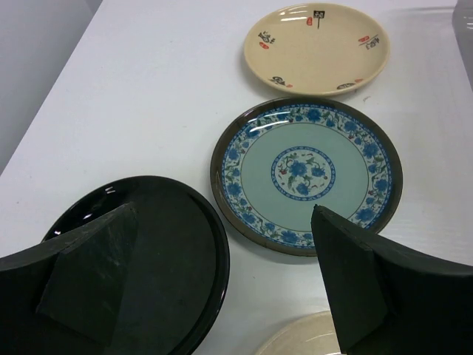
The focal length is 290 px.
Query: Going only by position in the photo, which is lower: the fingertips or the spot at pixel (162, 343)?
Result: The spot at pixel (162, 343) is lower in the photo.
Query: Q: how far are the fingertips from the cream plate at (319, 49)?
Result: 0.260 m.
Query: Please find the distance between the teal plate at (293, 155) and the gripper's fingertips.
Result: I estimate 0.123 m.
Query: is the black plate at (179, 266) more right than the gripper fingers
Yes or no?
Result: no
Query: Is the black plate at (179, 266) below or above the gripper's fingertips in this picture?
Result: The black plate at (179, 266) appears below the gripper's fingertips in the picture.
